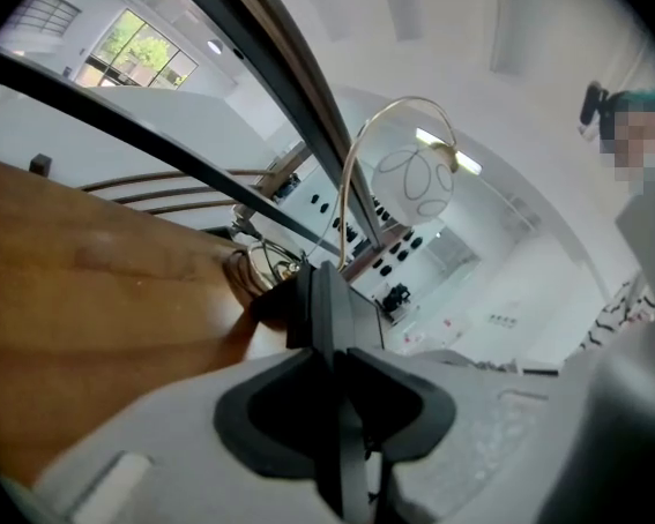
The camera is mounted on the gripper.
* **distance from the spot at pixel (441, 267) to the spot at pixel (187, 271) (inches):** 235
* **distance from camera to the spot at pixel (292, 223) (inches):** 18
* **the spot at pixel (482, 286) depth estimate (inches):** 93
